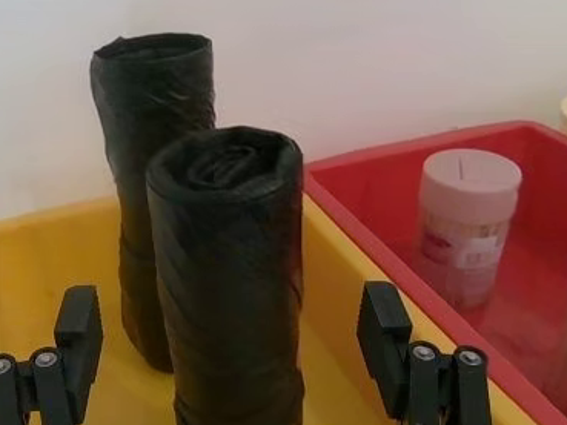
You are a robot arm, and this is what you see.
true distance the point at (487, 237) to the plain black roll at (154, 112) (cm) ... 20.3
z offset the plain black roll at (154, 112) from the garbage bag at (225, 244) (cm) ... 8.2
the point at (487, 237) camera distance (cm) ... 35.0
